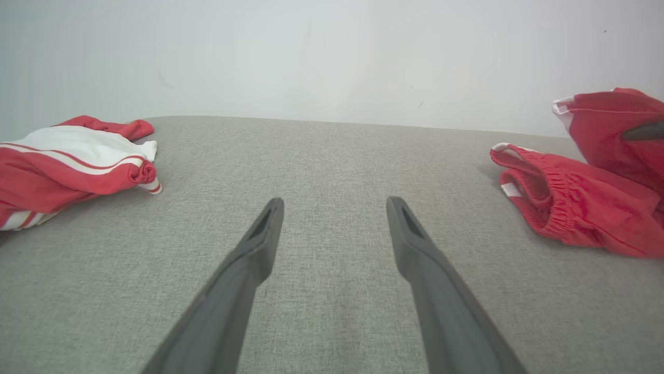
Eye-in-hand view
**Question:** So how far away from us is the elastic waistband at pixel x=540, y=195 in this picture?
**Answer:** ~23.9 cm.

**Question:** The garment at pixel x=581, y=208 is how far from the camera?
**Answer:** ~21.2 cm.

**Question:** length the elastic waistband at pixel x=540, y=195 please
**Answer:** ~10.9 cm.

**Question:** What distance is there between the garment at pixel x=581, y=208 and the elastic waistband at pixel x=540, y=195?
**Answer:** ~3.4 cm.

